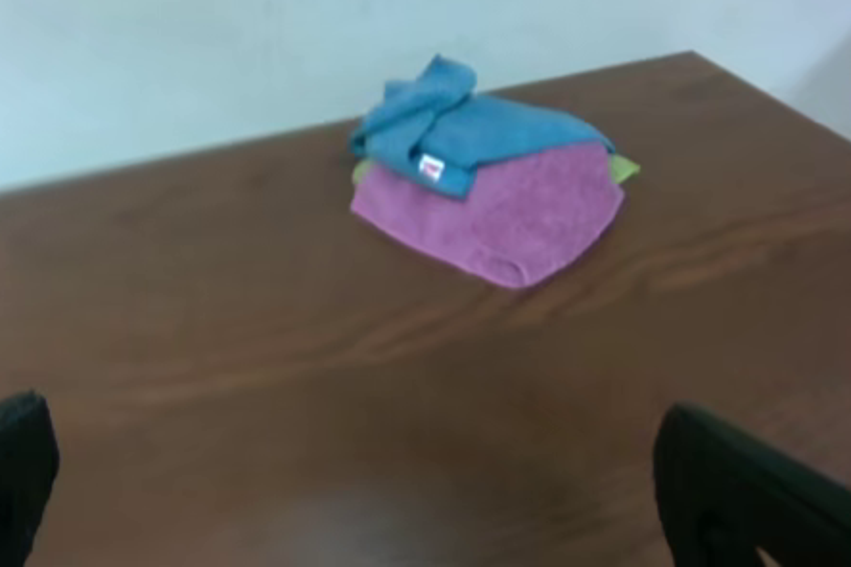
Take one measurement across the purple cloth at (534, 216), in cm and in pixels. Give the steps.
True size ≈ 19.2 cm
Edges: (386, 232), (617, 208)
Size in the image = √((617 - 386)² + (232 - 208)²) = 232 px
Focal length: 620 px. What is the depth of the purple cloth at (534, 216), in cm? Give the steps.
Distance from the camera = focal length × true size / size in the image = 620 × 19.2 / 232 = 51.3 cm
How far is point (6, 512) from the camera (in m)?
0.084
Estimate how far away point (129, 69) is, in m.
0.654
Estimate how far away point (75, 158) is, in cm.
69.3
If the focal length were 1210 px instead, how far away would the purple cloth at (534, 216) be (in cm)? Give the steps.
Distance from the camera = focal length × true size / size in the image = 1210 × 19.2 / 232 = 100.1 cm
